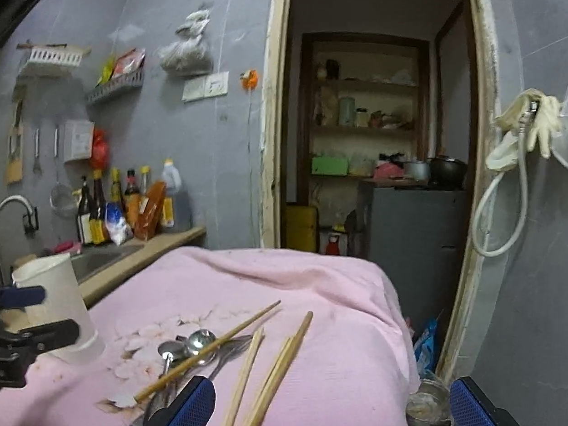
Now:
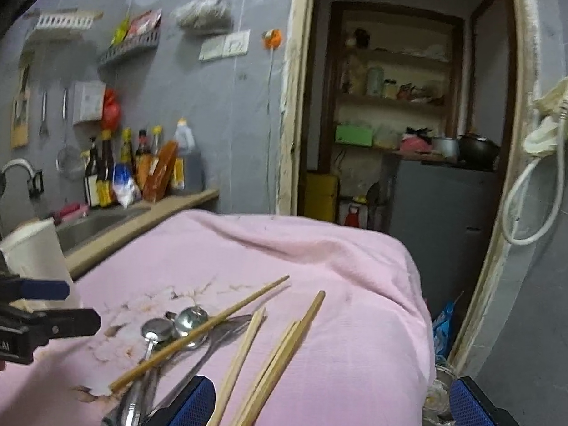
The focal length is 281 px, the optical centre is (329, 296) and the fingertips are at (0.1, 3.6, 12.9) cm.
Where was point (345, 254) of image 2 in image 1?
[328, 279]
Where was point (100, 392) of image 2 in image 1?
[124, 403]
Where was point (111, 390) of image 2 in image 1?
[136, 401]
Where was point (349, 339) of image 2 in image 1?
[337, 350]
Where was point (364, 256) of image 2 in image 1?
[344, 280]
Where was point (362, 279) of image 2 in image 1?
[344, 299]
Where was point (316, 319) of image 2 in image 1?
[307, 334]
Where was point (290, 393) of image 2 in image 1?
[291, 394]
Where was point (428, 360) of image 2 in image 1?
[407, 365]
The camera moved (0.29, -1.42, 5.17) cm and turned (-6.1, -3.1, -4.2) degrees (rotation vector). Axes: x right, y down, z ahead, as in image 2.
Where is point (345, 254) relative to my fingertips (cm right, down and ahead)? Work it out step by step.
Same point in image 1: (328, 279)
Lens distortion: small
Without the rotation = (328, 279) rotated by (6.1, 3.1, 4.2) degrees = (346, 249)
Disparity in y = 249 - 254 = -5 px, too small to triangulate
Depth by eye ≈ 35.7 cm
Right of the camera = (x - centre x) × depth / focal length = (345 - 329) × 35.7 / 281 = 2.0 cm
Down from the camera = (y - centre y) × depth / focal length = (254 - 296) × 35.7 / 281 = -5.3 cm
Offset = (right, down, depth) - fingertips = (2.0, -5.3, 35.7) - (0.1, 3.6, 12.9) = (1.9, -8.9, 22.8) cm
Would closing now pinch that exact spot? no
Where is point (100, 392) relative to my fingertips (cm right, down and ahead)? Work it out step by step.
Same point in image 1: (124, 403)
Lens distortion: too large to triangulate
Depth by eye ≈ 16.8 cm
Right of the camera ≈ -19.5 cm
Down from the camera ≈ 8.1 cm
Offset = (right, down, depth) - fingertips = (-19.5, 8.1, 16.8) - (0.1, 3.6, 12.9) = (-19.6, 4.5, 3.9) cm
Would closing now pinch that exact spot? no
